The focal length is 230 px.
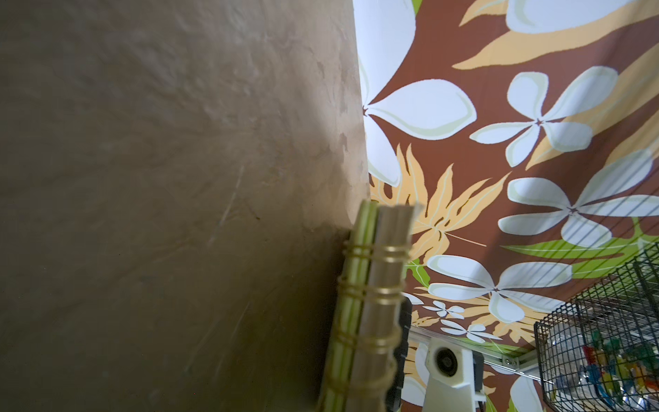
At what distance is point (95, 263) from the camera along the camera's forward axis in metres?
0.047

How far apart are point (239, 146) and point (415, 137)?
23.0 centimetres

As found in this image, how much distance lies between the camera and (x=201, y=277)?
71mm

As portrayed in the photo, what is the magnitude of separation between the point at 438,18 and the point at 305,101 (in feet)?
0.477

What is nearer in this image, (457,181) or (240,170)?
(240,170)

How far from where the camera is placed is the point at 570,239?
297 mm

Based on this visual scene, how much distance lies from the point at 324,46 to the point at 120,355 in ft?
0.474

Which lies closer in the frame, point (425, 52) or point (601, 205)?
point (425, 52)

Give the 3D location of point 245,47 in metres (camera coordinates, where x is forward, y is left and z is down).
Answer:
(0.077, 0.027, -0.048)

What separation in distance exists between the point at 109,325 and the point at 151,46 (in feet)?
0.189

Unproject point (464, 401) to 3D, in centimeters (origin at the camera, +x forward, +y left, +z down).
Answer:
(18.7, -10.9, 14.8)

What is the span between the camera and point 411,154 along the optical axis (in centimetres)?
28.2

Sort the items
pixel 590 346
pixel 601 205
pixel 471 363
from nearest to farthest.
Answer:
1. pixel 471 363
2. pixel 601 205
3. pixel 590 346

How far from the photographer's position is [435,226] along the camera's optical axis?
1.197 feet

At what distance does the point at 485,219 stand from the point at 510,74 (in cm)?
18.7

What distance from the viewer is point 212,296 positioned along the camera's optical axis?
0.076 metres

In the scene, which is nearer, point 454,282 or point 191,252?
point 191,252

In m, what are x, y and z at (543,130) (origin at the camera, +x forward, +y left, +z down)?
(0.216, -0.199, -0.065)

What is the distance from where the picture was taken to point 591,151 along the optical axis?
0.707ft

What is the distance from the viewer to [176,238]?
63 mm

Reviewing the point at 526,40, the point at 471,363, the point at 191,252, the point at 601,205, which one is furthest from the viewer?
the point at 601,205

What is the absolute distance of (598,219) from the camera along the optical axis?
26.3 cm

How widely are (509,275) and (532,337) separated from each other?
278mm
